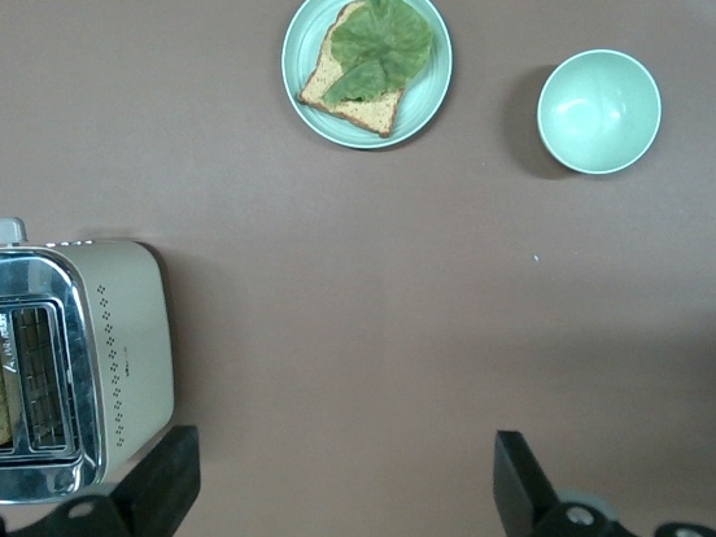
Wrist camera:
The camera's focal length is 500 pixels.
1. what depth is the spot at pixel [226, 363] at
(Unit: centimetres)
around 65.5cm
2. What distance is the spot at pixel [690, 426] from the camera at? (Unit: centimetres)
around 61.6cm
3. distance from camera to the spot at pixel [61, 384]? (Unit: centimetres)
around 49.4cm
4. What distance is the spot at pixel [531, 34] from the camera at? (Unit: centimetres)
around 59.0cm
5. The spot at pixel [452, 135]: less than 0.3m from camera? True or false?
false
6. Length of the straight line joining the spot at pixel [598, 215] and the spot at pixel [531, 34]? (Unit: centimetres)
around 23.4cm
